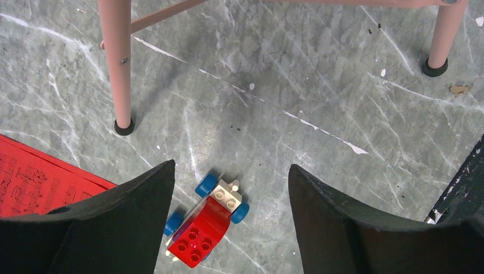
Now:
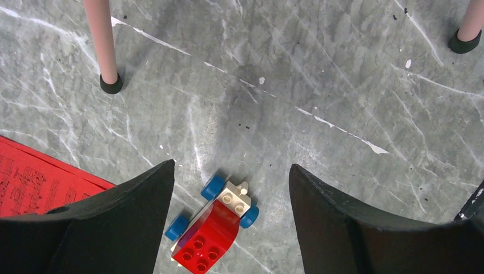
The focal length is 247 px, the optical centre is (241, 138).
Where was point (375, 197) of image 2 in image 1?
[356, 194]
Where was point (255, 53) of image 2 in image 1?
[246, 61]
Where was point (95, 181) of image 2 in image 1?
[95, 180]
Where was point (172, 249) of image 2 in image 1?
[167, 243]
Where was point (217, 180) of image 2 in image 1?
[210, 178]
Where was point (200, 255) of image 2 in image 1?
[194, 246]
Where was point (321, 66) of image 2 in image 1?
[306, 74]
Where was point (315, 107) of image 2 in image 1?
[301, 111]
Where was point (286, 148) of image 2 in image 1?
[275, 148]
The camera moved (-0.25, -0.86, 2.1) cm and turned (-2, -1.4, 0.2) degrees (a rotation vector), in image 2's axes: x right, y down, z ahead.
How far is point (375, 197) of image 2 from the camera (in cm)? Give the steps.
Same point in image 1: (356, 194)
Lens distortion: small
Corrected for the turn = (356, 194) rotated by (2, 1.4, -0.2) degrees = (363, 185)
Disparity in x = 363 − 375 = -12 px
Pixels from centre = 363 − 241 = 122 px
Depth = (focal length × move right − pixels from centre × move ahead) ÷ disparity = (247 × (-0.25) − 122 × 2.1) ÷ (-12) = (-61.75 − 256.2) ÷ (-12) = -317.95 ÷ (-12) = 26.5 cm
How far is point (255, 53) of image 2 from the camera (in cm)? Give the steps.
Same point in image 1: (246, 61)
Lens distortion: small
Corrected for the turn = (246, 61) rotated by (2, 1.4, -0.2) degrees = (252, 51)
Disparity in x = 252 − 255 = -3 px, too small to triangulate
Estimated depth ≈ 24.3 cm
